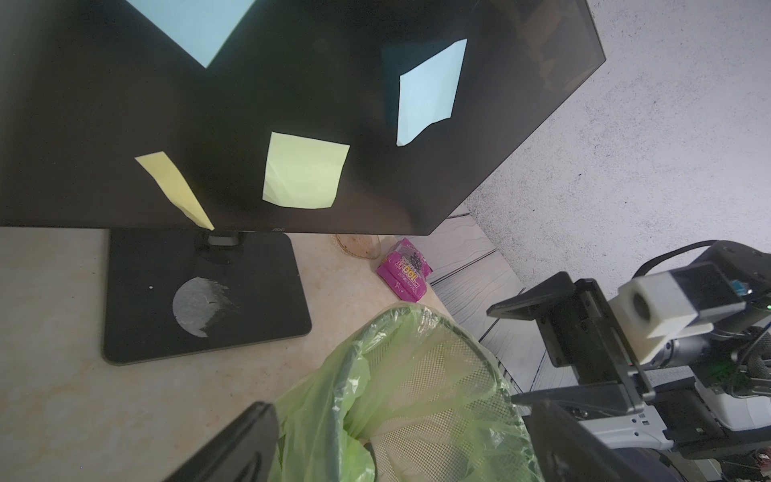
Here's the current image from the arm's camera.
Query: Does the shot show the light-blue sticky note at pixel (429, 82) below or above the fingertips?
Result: The light-blue sticky note at pixel (429, 82) appears above the fingertips in the shot.
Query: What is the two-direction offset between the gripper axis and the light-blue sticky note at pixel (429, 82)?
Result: The in-plane displacement from the gripper axis to the light-blue sticky note at pixel (429, 82) amounts to 3.6 cm right and 10.5 cm up.
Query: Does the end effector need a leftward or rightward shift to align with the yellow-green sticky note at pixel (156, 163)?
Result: For the yellow-green sticky note at pixel (156, 163), it's left.
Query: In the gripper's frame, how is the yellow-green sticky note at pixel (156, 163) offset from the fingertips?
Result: The fingertips will meet the yellow-green sticky note at pixel (156, 163) after a gripper-frame move of 18.3 cm left, 5.0 cm up and 15.3 cm forward.
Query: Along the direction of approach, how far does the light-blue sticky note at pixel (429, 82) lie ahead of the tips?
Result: The light-blue sticky note at pixel (429, 82): 23.2 cm.
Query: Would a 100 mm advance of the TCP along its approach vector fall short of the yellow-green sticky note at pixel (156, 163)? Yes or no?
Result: Yes
